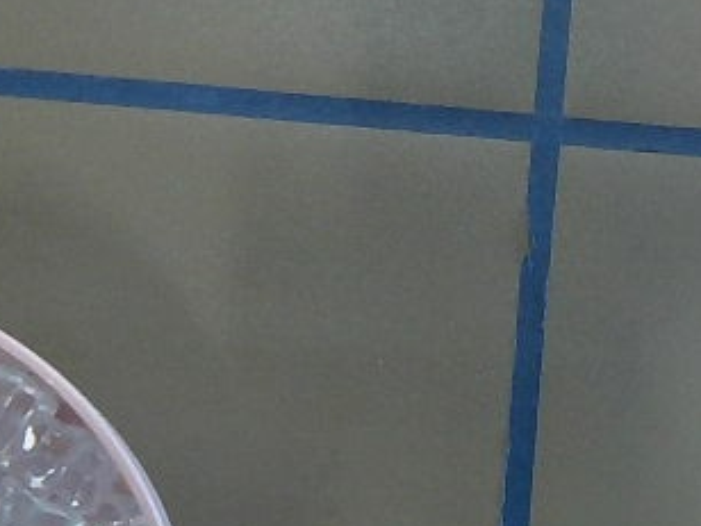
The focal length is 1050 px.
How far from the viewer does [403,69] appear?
0.379 m

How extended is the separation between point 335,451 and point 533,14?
170 millimetres

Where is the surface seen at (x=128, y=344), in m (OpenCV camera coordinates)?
(-0.076, 0.029, 0.372)

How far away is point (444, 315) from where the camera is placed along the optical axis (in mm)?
366

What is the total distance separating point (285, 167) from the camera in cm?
37.7

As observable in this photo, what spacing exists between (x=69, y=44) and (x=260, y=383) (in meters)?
0.138

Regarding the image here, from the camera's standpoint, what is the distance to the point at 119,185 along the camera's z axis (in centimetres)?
38.0

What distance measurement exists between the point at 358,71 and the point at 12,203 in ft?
0.425

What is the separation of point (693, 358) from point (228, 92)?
0.188 m

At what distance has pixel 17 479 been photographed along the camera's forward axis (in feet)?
1.035

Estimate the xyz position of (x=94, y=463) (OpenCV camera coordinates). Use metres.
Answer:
(-0.075, 0.059, 0.315)

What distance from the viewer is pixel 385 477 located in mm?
360

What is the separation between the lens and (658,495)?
0.352 metres

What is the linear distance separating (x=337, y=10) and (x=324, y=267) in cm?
9.2

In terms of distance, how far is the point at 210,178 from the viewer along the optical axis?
37.8 cm

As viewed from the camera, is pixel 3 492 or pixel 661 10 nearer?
pixel 3 492

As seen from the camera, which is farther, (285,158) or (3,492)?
(285,158)

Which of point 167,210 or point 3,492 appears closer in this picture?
point 3,492

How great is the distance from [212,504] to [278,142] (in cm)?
12.8

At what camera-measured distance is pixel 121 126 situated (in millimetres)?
383

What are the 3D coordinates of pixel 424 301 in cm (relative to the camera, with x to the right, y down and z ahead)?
(2.6, 1.4, 36.7)
